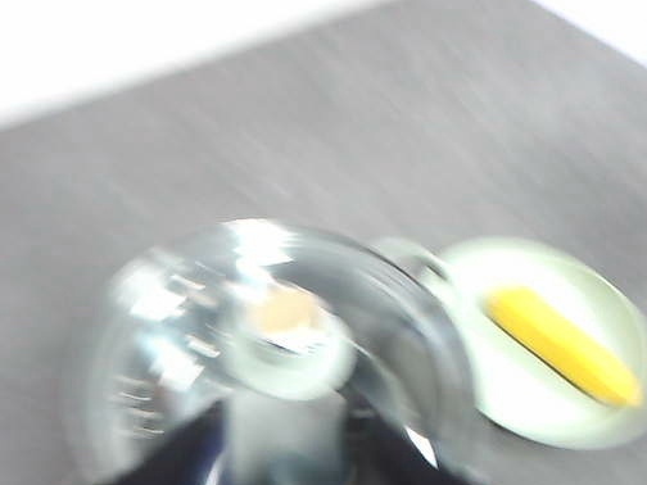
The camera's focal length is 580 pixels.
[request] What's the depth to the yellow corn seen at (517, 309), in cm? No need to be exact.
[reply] 53 cm
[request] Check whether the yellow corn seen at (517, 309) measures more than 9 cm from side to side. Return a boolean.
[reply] False
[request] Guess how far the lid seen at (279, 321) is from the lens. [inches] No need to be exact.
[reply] 12 in
